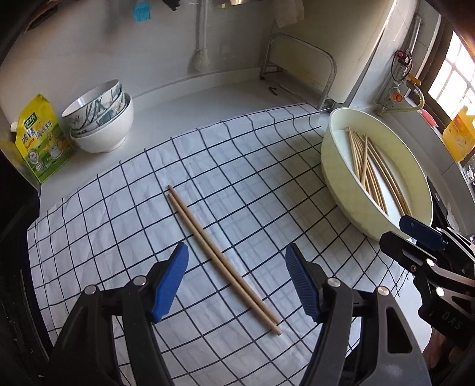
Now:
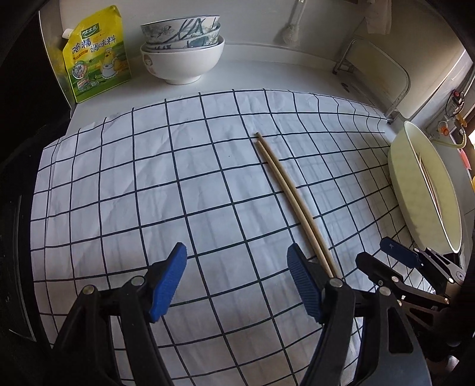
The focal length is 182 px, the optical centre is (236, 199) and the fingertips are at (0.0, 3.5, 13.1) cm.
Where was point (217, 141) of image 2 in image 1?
[138, 203]
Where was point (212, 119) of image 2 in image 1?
[132, 184]
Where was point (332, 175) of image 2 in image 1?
[244, 202]
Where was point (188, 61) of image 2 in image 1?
[105, 135]
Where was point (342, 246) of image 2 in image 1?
[260, 269]
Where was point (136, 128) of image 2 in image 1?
[83, 206]
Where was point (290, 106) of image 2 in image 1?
[198, 145]
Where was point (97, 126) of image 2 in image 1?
[58, 207]
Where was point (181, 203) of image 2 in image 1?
[122, 260]
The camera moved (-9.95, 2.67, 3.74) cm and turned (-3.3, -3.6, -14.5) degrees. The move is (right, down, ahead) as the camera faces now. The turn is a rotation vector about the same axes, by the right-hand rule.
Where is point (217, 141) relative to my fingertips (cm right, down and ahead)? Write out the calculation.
Match in image 1: (138, 203)
Lens distortion: too large to triangulate
Depth ≈ 20.6 cm
Right of the camera ≈ -2.3 cm
Down from the camera ≈ -6.8 cm
Offset = (right, down, depth) - fingertips = (-2.3, -6.8, 20.6) - (0.0, 3.5, 13.1) = (-2.3, -10.3, 7.5) cm
Between the fingers? no
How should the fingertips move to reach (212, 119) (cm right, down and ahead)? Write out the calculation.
Match in image 1: (132, 184)
Lens distortion: too large to triangulate
Depth ≈ 21.4 cm
Right of the camera ≈ -3.2 cm
Down from the camera ≈ -10.1 cm
Offset = (right, down, depth) - fingertips = (-3.2, -10.1, 21.4) - (0.0, 3.5, 13.1) = (-3.2, -13.6, 8.3) cm
Between the fingers? no
